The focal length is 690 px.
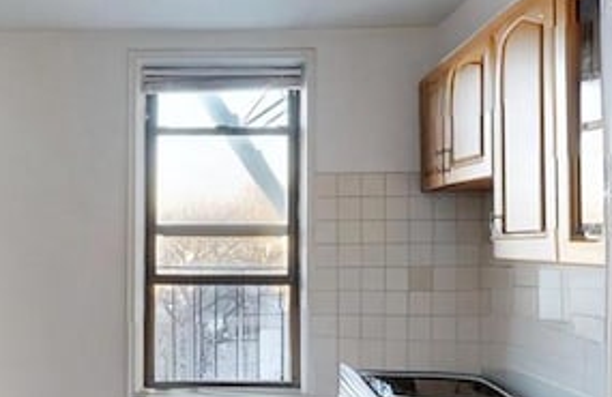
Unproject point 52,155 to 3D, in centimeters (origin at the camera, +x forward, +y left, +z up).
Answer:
(335, 121, 20)

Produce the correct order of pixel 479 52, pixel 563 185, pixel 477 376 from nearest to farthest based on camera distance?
pixel 563 185 < pixel 479 52 < pixel 477 376

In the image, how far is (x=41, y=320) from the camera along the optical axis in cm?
331

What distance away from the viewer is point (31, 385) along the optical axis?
3.29 m

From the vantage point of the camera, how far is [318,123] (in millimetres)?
3281

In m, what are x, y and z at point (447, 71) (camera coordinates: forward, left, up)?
(2.65, -0.55, 0.49)

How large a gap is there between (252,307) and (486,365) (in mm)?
1157

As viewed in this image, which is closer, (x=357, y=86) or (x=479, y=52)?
(x=479, y=52)

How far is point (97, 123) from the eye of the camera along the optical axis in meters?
3.35

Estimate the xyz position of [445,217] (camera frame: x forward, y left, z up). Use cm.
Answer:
(319, -66, -9)

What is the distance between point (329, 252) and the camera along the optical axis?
10.6 feet

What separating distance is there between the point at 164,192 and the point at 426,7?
1.54 m

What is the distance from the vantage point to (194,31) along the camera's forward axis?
3.34 metres

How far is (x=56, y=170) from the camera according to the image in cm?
334

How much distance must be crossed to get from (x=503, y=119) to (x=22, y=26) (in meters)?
2.38

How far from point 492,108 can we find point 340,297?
1.38m

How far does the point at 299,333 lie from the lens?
3.36 meters

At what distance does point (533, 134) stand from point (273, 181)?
71.6 inches

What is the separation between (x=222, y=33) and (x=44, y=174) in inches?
42.9

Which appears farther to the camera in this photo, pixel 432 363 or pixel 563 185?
pixel 432 363

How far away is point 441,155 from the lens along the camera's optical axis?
276 centimetres

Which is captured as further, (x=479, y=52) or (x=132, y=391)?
(x=132, y=391)

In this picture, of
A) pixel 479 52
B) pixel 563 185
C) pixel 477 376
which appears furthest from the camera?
pixel 477 376
